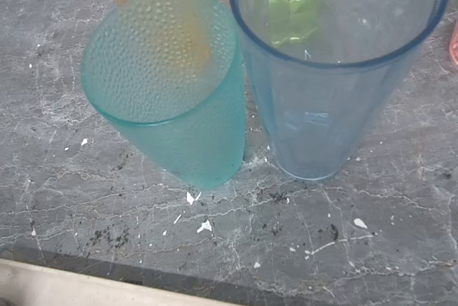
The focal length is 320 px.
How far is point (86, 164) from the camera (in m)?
0.27
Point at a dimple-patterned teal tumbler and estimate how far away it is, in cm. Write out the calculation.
Pixel: (190, 125)
Endpoints: (87, 97), (243, 83)
Span in the image = √((243 − 87)² + (97 − 83)²) = 157 px
Real span ≈ 7.3 cm
Distance = focal length × real span / span in the image = 320 × 7.3 / 157 = 14.9 cm
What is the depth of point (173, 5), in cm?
16.7
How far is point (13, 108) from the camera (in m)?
0.30
